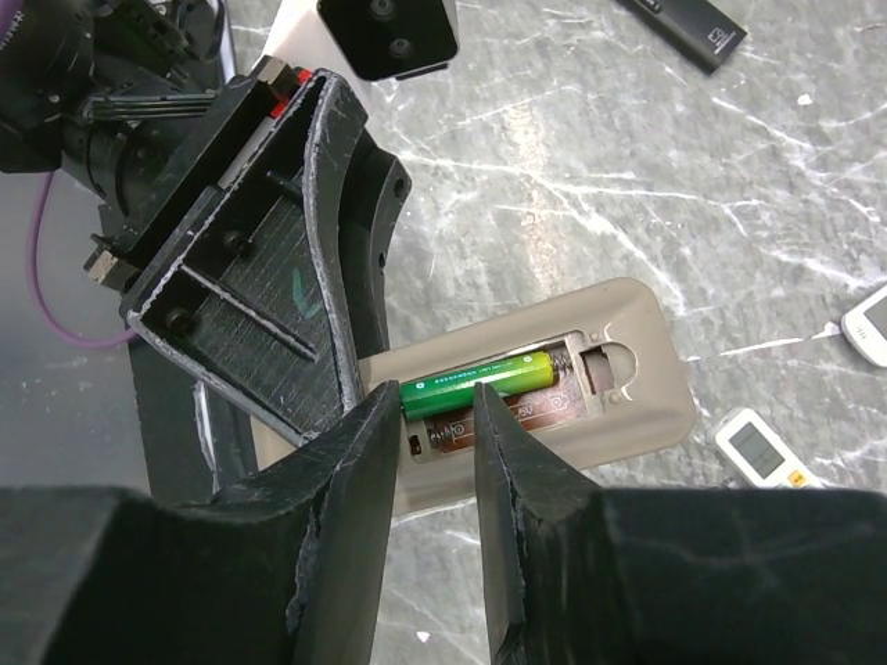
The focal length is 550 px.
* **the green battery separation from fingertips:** 2.3cm
